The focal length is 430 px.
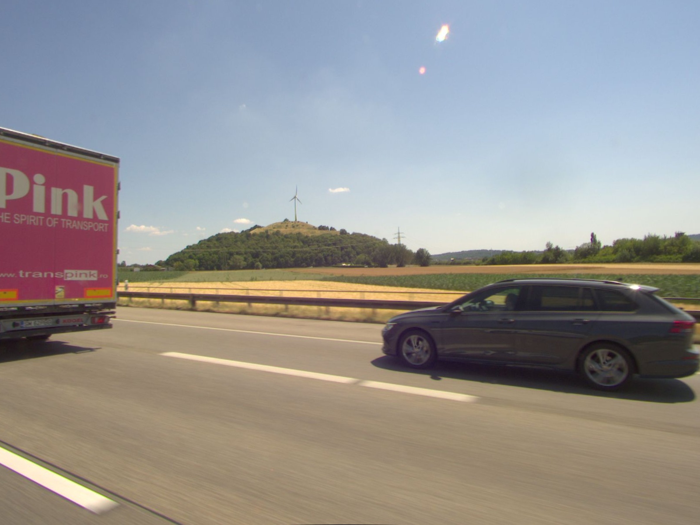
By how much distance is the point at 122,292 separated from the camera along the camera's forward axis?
8318 millimetres

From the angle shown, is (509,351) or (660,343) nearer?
(660,343)

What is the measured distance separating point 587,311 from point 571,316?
0.82 feet

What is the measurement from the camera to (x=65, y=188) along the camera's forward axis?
7527 mm

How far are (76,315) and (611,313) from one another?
9.53 meters

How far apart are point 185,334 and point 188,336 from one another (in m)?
0.27

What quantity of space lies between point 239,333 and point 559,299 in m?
8.02

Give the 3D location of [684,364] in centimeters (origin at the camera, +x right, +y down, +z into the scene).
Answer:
(410, 121, 533)

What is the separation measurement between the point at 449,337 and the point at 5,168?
7334 millimetres

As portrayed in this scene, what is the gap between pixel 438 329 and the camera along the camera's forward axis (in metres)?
7.00

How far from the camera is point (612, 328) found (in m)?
5.70

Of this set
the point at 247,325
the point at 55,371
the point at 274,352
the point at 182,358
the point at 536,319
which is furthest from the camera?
the point at 247,325

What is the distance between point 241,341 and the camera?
392 inches

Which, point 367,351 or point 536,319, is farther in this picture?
point 367,351

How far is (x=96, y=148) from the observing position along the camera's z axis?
7.95 metres

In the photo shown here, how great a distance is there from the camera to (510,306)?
21.4 feet

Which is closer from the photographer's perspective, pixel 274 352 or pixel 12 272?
pixel 12 272

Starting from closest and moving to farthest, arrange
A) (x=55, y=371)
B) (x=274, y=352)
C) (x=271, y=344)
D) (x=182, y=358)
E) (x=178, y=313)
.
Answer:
1. (x=55, y=371)
2. (x=182, y=358)
3. (x=274, y=352)
4. (x=271, y=344)
5. (x=178, y=313)

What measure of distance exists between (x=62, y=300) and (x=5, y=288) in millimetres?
827

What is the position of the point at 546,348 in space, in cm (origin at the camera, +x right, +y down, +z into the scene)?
(274, 116, 605)

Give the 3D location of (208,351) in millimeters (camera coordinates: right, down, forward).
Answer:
(-2897, 1743, 8700)

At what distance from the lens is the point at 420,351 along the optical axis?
8778 mm

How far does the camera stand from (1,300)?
657 cm
